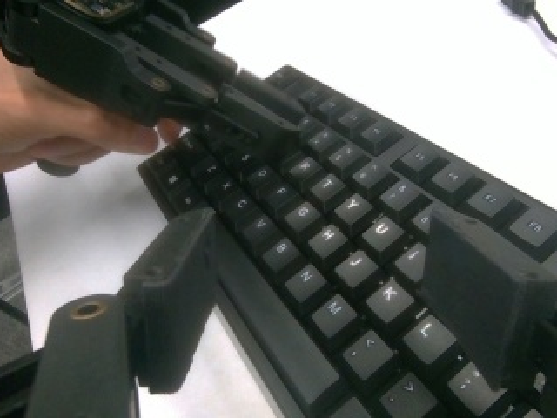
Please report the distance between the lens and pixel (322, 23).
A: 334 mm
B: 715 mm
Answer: A: 334 mm
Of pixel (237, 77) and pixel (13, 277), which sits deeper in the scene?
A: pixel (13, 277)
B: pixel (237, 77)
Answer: A: pixel (13, 277)
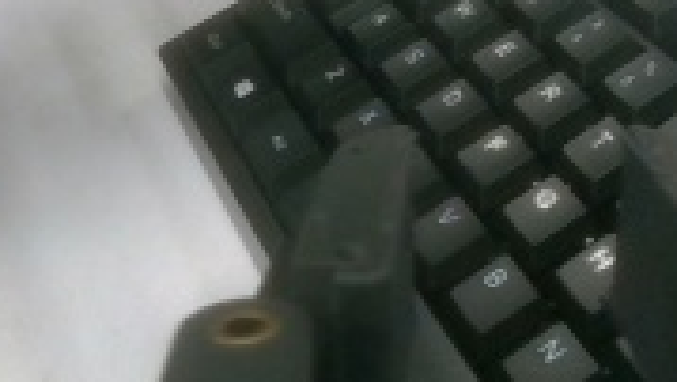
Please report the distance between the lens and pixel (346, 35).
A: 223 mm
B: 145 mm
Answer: A: 223 mm
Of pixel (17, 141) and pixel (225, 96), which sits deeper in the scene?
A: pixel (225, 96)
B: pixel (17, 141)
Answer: B: pixel (17, 141)
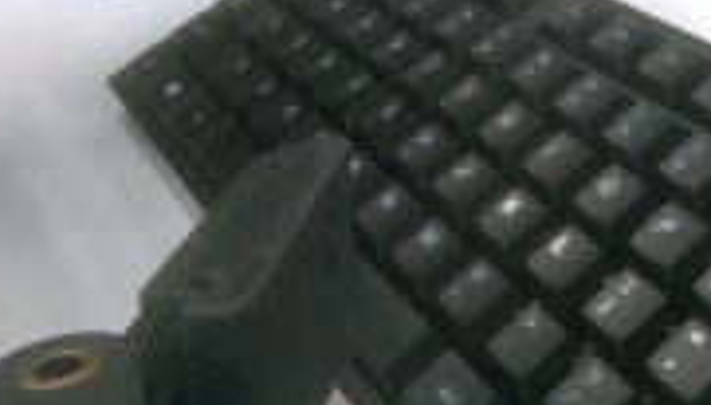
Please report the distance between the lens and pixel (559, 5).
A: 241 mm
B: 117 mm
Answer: A: 241 mm
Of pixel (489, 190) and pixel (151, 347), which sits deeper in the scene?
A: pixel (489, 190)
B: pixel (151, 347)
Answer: A: pixel (489, 190)
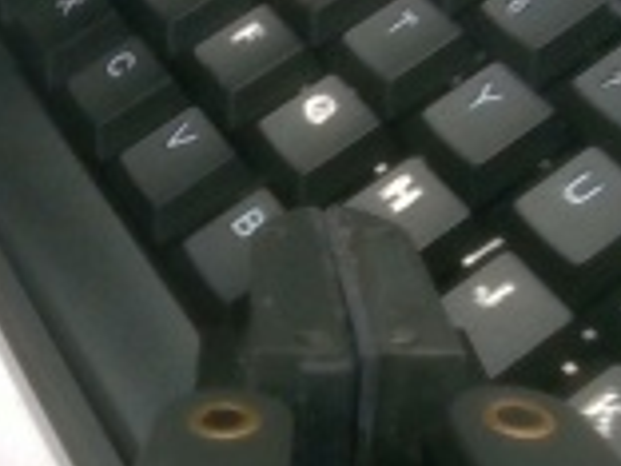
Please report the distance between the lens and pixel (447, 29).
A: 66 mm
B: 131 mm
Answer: B: 131 mm
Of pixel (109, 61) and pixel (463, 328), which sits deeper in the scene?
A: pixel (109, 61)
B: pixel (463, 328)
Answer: A: pixel (109, 61)
